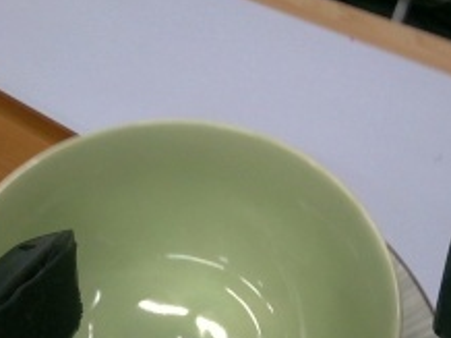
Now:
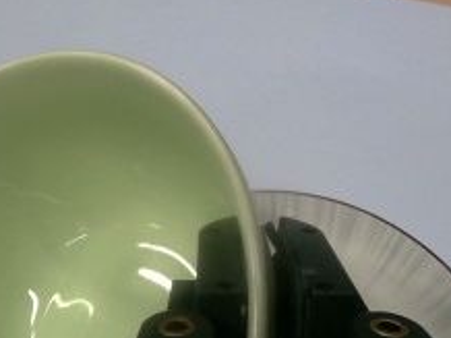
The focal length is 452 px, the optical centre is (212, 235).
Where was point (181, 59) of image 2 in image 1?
[148, 51]
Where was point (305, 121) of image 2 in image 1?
[262, 122]
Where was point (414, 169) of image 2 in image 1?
[360, 177]
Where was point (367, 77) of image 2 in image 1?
[322, 97]
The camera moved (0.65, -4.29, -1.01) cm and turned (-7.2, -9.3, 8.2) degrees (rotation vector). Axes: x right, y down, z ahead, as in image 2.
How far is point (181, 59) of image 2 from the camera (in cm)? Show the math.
Match in image 1: (148, 51)
Lens distortion: small
With the camera's turn undone = (148, 51) rotated by (7.2, 9.3, -8.2) degrees = (189, -9)
Shift in y = -9 - 59 = -68 px
Pixels from centre = -9 - 235 = -244 px
Depth = (focal length * move down - pixels from centre * move ahead) / shift = (452 * (-4.29) - (-244) * (-1.01)) / (-68) = (-1939.08 - 246.44) / (-68) = -2185.52 / (-68) = 32.1 cm
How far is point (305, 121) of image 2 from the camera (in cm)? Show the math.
Match in image 1: (262, 122)
Lens distortion: small
With the camera's turn undone = (262, 122) rotated by (7.2, 9.3, -8.2) degrees = (320, 43)
Shift in y = 43 - 121 = -78 px
Pixels from centre = 43 - 235 = -192 px
Depth = (focal length * move down - pixels from centre * move ahead) / shift = (452 * (-4.29) - (-192) * (-1.01)) / (-78) = (-1939.08 - 193.92) / (-78) = -2133 / (-78) = 27.3 cm
